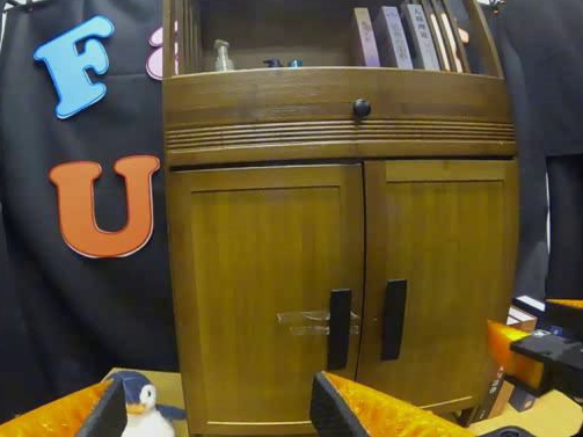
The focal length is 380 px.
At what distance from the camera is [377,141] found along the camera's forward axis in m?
0.50

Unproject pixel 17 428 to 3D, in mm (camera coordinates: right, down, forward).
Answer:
(-85, 80, 78)

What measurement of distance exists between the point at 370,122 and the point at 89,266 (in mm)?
837

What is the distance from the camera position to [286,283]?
1.697 feet

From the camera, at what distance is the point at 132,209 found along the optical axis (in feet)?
3.00

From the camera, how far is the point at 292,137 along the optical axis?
0.49 metres

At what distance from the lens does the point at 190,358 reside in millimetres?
522

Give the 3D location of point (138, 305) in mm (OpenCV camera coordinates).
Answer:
(-415, 276, 934)

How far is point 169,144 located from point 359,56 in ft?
1.68

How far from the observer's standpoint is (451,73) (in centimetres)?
50.6

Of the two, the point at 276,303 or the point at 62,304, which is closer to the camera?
the point at 276,303

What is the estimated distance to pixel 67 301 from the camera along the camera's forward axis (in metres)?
0.89

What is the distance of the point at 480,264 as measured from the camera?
531 mm

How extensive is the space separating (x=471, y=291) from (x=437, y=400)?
23.6cm

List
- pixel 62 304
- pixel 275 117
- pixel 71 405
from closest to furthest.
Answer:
pixel 71 405 → pixel 275 117 → pixel 62 304

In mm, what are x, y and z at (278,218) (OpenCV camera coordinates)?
(-17, 0, 506)

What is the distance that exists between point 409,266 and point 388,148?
193 millimetres

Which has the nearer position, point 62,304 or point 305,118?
point 305,118

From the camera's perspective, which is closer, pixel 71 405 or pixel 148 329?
pixel 71 405

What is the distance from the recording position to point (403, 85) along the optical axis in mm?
500

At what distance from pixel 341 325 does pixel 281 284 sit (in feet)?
0.36

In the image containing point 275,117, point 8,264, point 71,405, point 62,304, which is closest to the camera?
point 71,405

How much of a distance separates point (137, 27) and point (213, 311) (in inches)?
37.11
